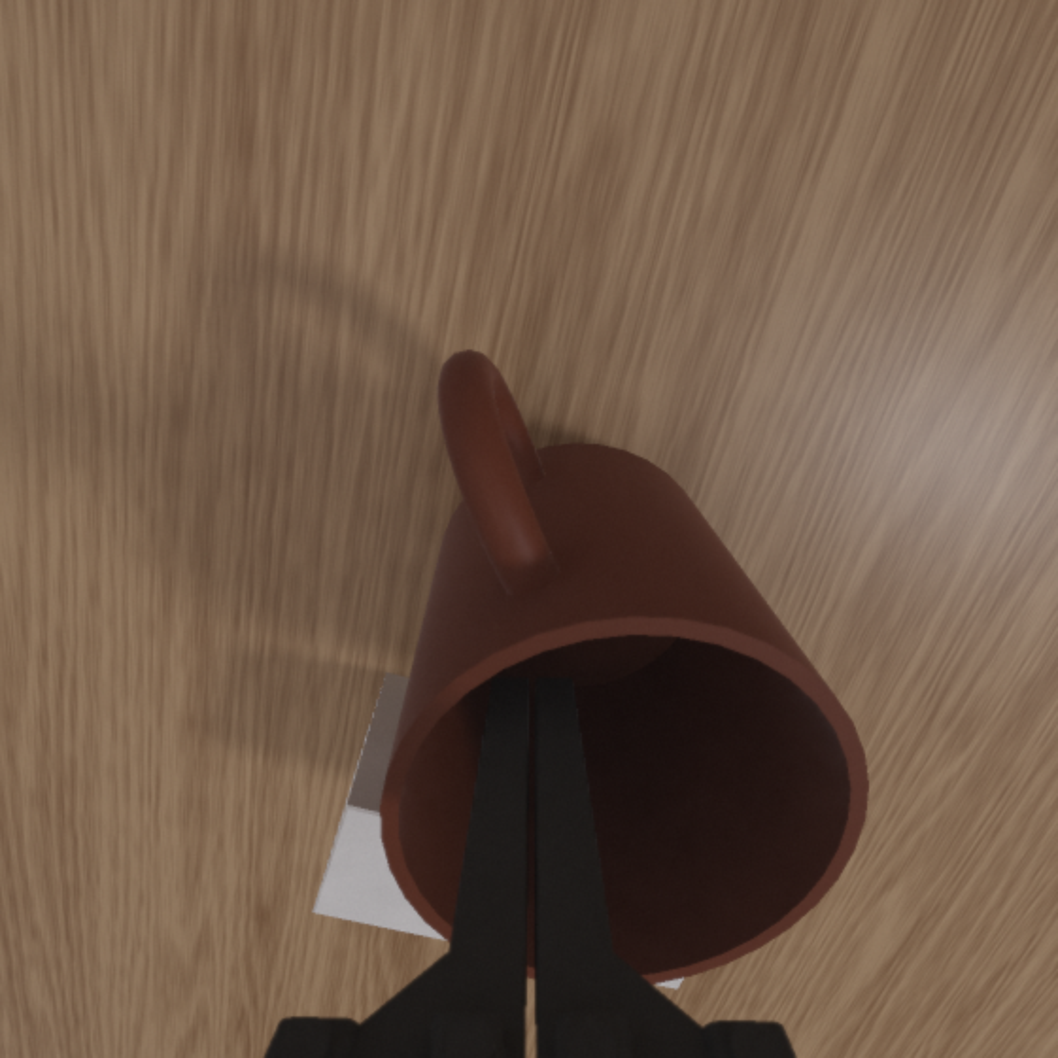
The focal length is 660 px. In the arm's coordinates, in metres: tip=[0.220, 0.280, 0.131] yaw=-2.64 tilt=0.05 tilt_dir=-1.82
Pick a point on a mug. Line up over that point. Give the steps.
Mug: at (660, 716)
Going straight down, the gripper lands at: (524, 542)
Error right in the picture ≈ 0.038 m
Error up in the picture ≈ -0.043 m
Picture right, in the arm's axes = (cos(yaw), sin(yaw)) = (cos(-2.64), sin(-2.64)) = (-0.877, -0.481)
Picture up, in the arm's axes = (-sin(yaw), cos(yaw)) = (0.481, -0.877)
Move = error right · picture right + error up · picture up = 0.038 · (-0.877, -0.481) + (-0.043) · (0.481, -0.877) = (-0.054, 0.019) m
Target = tip + move = (0.220, 0.280) + (-0.054, 0.019) = (0.166, 0.299) m
Length of the move = √((-0.054)² + 0.019²) = 0.057 m
Already lined up (within 0.02 m)? 0.057 ≥ 0.02, so no
